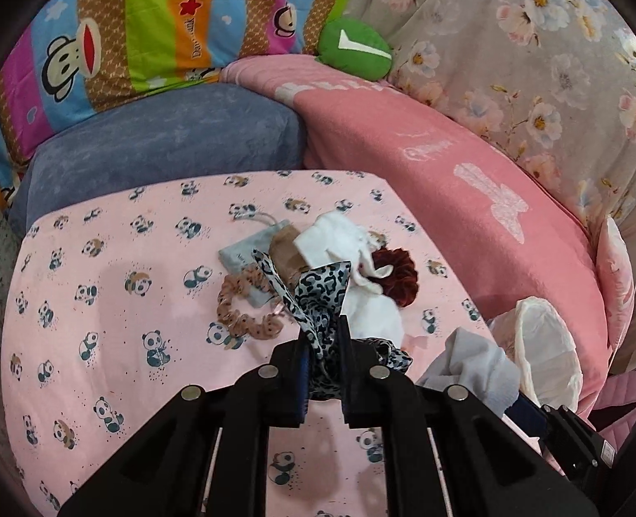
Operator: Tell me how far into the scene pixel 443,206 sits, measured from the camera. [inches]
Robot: 16.9 inches.
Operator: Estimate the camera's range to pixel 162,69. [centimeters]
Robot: 48.0 centimeters.
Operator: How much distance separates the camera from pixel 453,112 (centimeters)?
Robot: 82.9 centimeters.
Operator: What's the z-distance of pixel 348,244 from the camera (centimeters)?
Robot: 23.8 centimeters.
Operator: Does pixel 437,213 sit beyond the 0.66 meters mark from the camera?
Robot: No.
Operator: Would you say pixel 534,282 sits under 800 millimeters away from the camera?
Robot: Yes.
